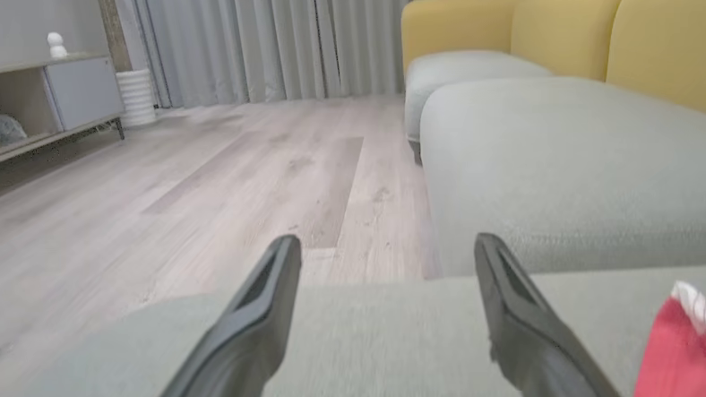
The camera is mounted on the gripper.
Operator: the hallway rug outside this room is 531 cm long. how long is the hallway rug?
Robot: 531 cm long
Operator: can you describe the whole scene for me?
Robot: it's a room with a pale wood-look floor, and a sofa with grey seats and yellow backs on the right. grey curtains hang across the back, with a low cabinet and a white ribbed pot-like container on the left. two dark gripper fingers reach in from the bottom over a grey surface, and something red and white pokes in at the right edge.
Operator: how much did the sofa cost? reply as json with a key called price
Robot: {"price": "can't tell from the photo"}
Operator: what is distance of the wooden floor at (x=172, y=188) to the camera
Use feet. No need to be exact. Don't use digits.
Robot: six feet
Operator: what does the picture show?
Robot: a gripper over a grey padded-looking surface in a room with a grey and yellow sofa, a light wood-look floor and grey curtains.
